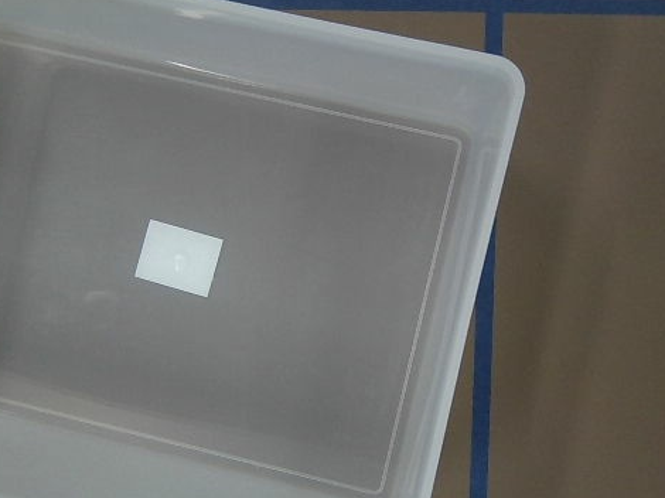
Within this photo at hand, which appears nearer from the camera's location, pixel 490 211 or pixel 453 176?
pixel 490 211

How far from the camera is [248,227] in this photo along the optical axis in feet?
1.27

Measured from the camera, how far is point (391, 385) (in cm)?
37.3

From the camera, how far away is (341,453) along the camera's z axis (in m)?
0.38

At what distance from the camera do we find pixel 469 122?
0.36m

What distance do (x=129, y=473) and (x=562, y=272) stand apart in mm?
266

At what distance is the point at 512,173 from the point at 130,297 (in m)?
0.23

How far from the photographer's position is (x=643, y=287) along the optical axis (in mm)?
359

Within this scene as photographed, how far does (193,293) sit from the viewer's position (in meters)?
0.39

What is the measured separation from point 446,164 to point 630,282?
12.2 cm

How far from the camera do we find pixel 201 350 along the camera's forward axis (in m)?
0.39

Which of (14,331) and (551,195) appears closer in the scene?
(551,195)

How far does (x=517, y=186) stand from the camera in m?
0.37

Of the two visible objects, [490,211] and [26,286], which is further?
[26,286]

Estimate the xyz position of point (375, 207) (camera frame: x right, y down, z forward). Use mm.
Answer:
(25, -24, 378)

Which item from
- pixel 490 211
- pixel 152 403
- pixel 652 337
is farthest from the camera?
pixel 152 403

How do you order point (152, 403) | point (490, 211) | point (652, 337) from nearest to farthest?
point (490, 211) → point (652, 337) → point (152, 403)

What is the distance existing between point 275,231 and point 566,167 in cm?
17.0

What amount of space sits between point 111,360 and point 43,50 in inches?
7.46

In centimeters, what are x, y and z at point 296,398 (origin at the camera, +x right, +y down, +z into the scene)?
(-2.1, 8.6, 37.9)

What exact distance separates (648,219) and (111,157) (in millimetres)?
312

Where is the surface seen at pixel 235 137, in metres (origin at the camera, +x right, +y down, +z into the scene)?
(-0.056, -0.065, 0.389)

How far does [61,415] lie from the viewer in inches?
15.59
